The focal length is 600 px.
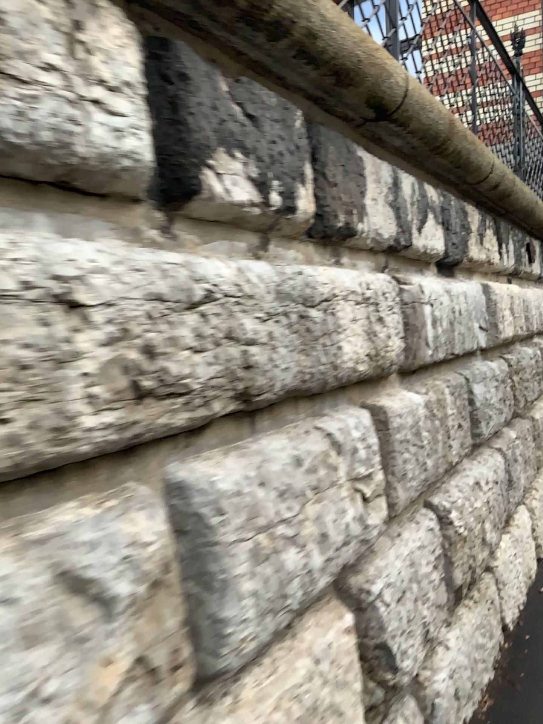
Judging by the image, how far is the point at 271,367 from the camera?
1.33 metres

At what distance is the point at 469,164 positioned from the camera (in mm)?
2746

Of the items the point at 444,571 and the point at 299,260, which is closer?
the point at 299,260

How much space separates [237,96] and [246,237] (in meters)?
0.32

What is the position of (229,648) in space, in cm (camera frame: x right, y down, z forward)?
(-8, 55, 113)

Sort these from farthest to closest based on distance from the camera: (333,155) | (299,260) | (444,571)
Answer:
(444,571), (333,155), (299,260)

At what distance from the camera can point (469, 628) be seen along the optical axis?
7.86ft

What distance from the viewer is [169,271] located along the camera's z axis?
3.53 ft

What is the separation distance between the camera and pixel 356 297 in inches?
69.3

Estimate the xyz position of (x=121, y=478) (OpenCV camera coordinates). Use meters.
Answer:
(-0.25, 0.21, 1.02)

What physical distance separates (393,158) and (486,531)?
1.70 metres

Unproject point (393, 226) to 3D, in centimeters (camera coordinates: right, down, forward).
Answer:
(44, -46, 216)

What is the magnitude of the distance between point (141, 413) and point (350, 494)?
79 cm

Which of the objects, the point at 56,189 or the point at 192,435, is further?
the point at 192,435

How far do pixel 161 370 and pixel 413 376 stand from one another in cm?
151

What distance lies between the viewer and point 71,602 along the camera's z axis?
2.66 feet

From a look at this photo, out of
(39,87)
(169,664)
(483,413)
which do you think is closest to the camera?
(39,87)

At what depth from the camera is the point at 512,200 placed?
344cm

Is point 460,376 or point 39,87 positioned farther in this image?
point 460,376

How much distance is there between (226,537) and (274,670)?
13.8 inches

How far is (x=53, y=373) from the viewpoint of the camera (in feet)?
2.76

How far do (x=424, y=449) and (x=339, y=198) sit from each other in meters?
0.97

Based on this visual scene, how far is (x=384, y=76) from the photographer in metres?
1.79
